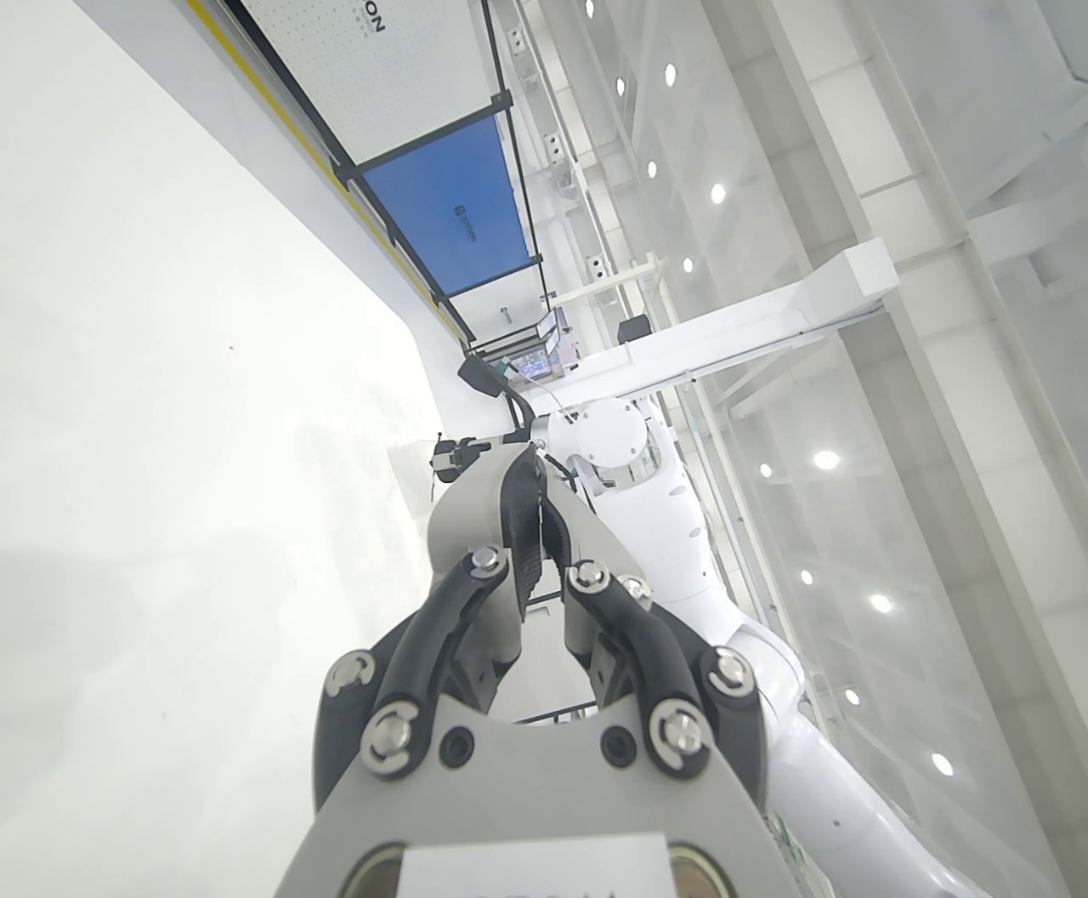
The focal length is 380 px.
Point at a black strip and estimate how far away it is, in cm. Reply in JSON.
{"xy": [500, 101], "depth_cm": 173.6}
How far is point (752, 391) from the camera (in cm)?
408.6
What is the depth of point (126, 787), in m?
0.153
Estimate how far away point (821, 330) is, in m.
2.681
